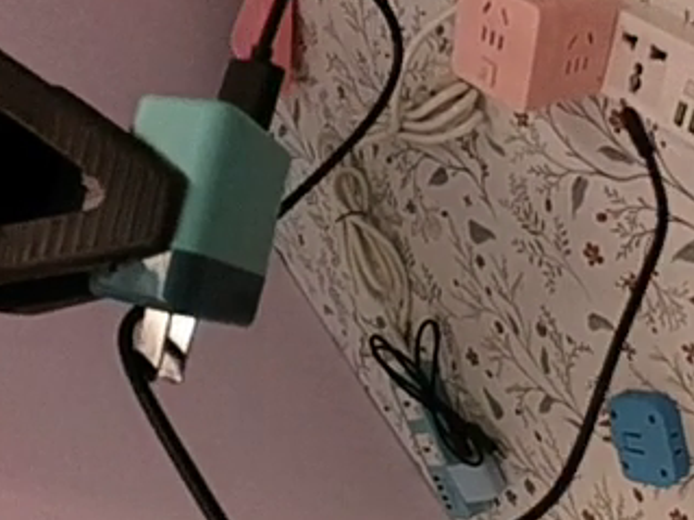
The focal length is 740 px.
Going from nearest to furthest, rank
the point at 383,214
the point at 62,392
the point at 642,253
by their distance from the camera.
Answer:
the point at 642,253
the point at 383,214
the point at 62,392

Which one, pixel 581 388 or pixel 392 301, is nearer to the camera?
pixel 581 388

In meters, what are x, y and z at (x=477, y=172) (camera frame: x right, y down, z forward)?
(0.098, -0.066, 0.554)

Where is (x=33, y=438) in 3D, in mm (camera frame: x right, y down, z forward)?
(-359, 196, 778)

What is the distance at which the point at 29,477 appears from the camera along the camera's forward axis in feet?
2.452

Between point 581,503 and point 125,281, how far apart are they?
1.669 feet

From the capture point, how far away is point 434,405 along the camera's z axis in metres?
0.656

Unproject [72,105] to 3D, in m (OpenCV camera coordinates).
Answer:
(-0.059, -0.033, 0.150)

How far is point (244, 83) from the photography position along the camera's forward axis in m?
0.178

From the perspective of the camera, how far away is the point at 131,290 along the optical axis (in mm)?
151

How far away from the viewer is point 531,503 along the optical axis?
0.625m

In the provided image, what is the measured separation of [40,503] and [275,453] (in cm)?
27.0

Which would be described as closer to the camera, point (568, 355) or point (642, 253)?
point (642, 253)

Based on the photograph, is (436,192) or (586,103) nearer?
(586,103)

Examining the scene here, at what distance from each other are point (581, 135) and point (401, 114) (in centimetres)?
20.8

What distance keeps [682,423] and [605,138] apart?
18.9 centimetres

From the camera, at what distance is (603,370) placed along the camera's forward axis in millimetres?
490

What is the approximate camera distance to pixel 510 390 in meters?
0.602

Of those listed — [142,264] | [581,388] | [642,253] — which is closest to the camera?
[142,264]

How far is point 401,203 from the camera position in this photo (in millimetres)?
666

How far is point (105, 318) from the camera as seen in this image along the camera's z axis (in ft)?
2.918

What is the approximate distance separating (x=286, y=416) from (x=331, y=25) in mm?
436

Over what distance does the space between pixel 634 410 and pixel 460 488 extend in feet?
0.824
